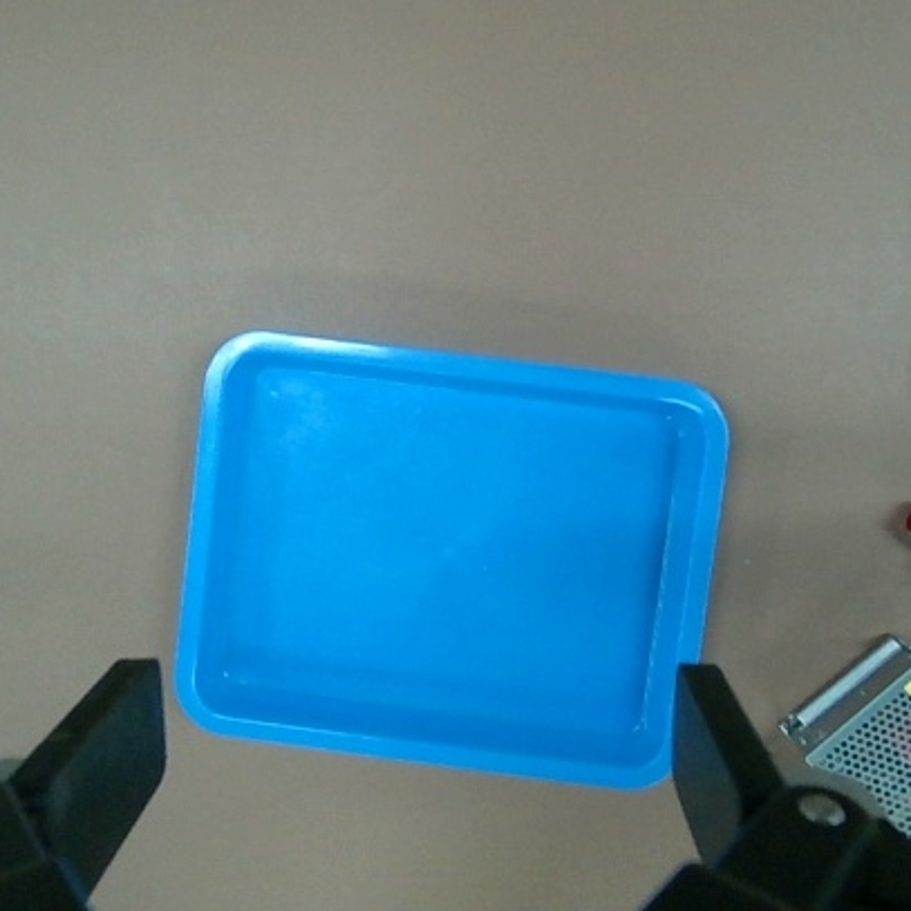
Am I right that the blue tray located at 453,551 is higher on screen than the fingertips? yes
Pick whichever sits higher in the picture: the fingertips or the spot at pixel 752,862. the fingertips
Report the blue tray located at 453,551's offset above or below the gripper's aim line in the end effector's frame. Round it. down 9 cm
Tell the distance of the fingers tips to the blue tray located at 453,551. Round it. around 42 cm
